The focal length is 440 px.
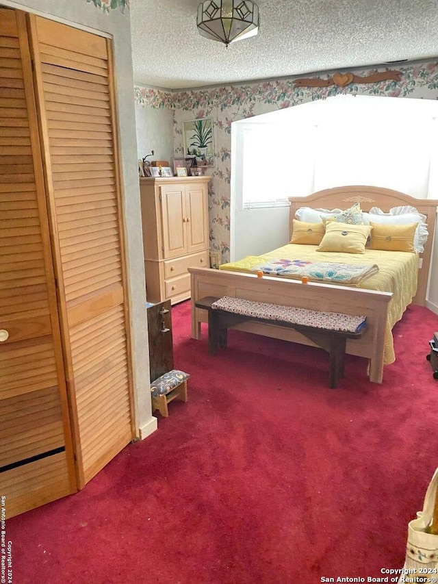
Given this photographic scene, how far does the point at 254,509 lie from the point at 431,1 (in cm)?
268

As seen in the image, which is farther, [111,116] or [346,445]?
[346,445]

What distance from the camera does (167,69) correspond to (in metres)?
3.88

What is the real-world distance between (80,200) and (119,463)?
128 cm

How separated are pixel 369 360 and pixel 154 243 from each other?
234 cm

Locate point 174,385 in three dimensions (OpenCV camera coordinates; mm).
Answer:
(-265, 563, 2617)

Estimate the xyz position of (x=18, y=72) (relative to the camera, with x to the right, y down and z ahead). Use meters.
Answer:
(-0.71, -0.78, 1.55)

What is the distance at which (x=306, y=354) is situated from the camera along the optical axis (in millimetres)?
3424

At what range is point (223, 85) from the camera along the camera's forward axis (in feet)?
15.3

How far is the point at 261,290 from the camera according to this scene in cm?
335

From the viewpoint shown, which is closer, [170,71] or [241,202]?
[170,71]

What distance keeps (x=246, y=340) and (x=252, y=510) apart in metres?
1.90

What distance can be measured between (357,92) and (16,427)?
3.81 meters

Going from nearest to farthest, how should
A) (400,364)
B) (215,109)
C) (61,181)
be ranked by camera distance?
1. (61,181)
2. (400,364)
3. (215,109)

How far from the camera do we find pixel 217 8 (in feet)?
7.44

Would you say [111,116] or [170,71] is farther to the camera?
[170,71]

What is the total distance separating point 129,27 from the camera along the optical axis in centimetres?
198

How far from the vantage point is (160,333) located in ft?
8.94

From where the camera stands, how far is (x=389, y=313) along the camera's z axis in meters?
3.13

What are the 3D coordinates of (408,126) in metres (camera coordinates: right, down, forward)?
(2.04, -1.77, 4.67)

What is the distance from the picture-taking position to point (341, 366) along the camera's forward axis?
2906 mm

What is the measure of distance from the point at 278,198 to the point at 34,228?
161 inches

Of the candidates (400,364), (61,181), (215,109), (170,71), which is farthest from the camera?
(215,109)
